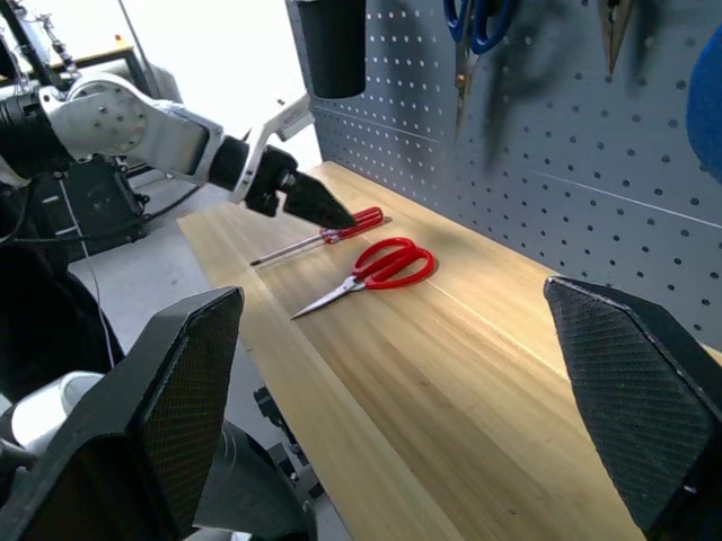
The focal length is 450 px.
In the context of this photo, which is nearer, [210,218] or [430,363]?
[430,363]

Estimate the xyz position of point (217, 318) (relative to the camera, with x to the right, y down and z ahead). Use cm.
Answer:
(-2.7, 1.0, 8.8)

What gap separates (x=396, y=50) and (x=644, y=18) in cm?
27.6

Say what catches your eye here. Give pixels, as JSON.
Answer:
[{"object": "red-handled screwdriver", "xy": [339, 234]}]

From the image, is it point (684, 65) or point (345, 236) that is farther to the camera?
point (345, 236)

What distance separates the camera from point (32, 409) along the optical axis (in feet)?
1.171

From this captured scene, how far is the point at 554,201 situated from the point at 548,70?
0.112 meters

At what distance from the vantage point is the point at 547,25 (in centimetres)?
32.5

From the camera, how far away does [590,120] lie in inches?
13.03

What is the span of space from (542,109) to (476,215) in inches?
6.30

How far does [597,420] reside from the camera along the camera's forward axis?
83 mm

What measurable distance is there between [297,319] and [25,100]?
29.5 cm

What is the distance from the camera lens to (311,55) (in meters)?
0.469

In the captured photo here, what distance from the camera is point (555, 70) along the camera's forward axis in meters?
0.337

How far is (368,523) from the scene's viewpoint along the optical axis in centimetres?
28.0

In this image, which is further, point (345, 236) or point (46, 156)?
point (345, 236)

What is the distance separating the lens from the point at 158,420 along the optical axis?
6.2cm

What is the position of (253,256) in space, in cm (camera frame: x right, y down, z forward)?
(-13.7, -1.8, 59.8)
